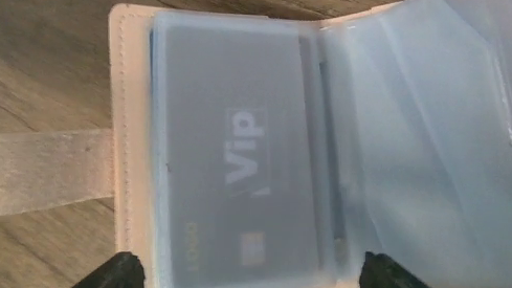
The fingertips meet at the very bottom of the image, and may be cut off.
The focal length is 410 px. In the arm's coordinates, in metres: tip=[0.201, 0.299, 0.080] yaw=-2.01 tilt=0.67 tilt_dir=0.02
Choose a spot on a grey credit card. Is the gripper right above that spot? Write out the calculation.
Grey credit card: at (235, 206)
Where the gripper would land: (296, 252)
Gap right in the picture ≈ -0.017 m
Gap up in the picture ≈ 0.015 m
Picture right, in the arm's axes = (cos(yaw), sin(yaw)) = (cos(-2.01), sin(-2.01)) = (-0.425, -0.905)
Picture up, in the arm's axes = (-sin(yaw), cos(yaw)) = (0.905, -0.425)
Move = gap right × picture right + gap up × picture up = -0.017 × (-0.425, -0.905) + 0.015 × (0.905, -0.425) = (0.021, 0.009) m
Goal = tip + move = (0.201, 0.299) + (0.021, 0.009) = (0.222, 0.308) m
Length of the move = √(0.021² + 0.009²) = 0.023 m
Lined up (within 0.02 m)? 0.023 ≥ 0.02, so no
